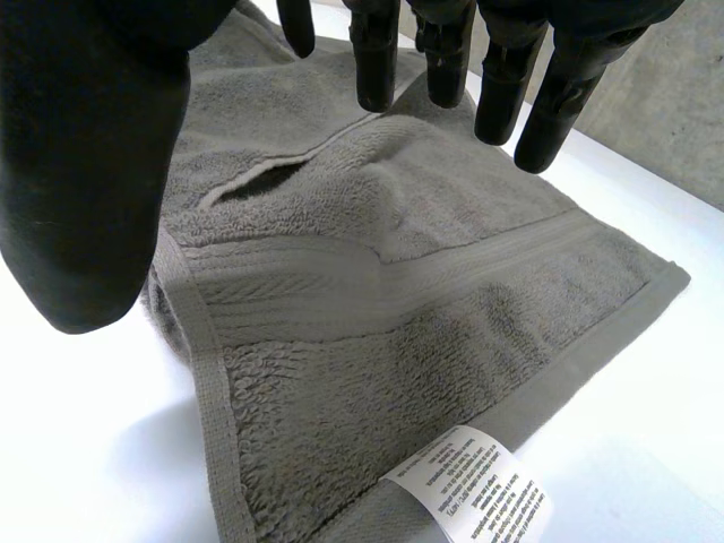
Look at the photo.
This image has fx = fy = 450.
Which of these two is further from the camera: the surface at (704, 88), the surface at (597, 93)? surface at (597, 93)
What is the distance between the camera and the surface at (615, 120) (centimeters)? 66.1
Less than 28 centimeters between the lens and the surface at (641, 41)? No
